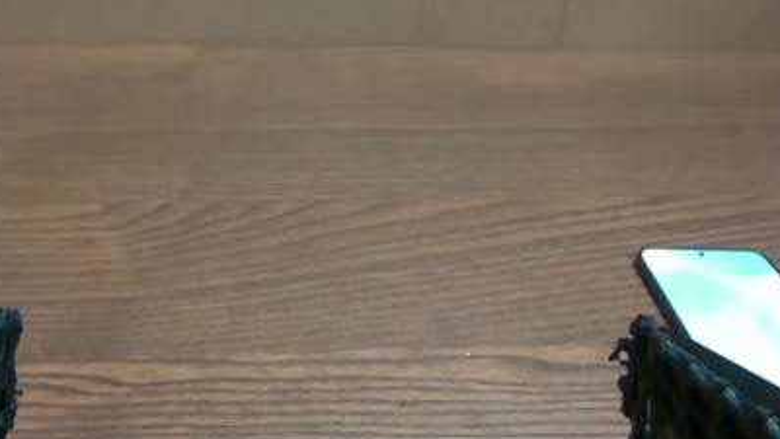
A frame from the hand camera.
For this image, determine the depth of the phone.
roughly 32.5 centimetres
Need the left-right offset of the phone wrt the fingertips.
right: 20.9 centimetres
